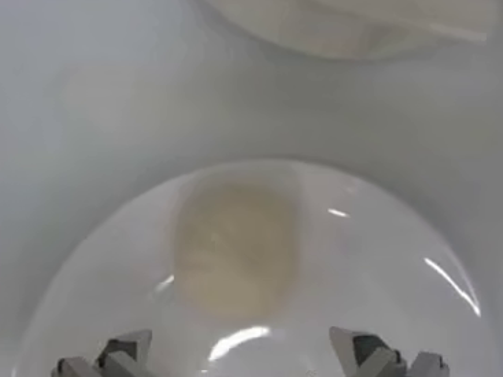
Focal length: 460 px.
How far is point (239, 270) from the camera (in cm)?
29.4
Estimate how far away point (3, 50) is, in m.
0.290
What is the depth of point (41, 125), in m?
0.291
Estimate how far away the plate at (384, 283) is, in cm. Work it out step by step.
Physical size ~ 29.0 cm
Edge pixels: (33, 319), (487, 320)
Size in pixels = sqrt((487 - 33)**2 + (320 - 319)**2) = 454 px
Depth = focal length * physical size / size in pixels = 460 * 29.0 / 454 = 29.4 cm
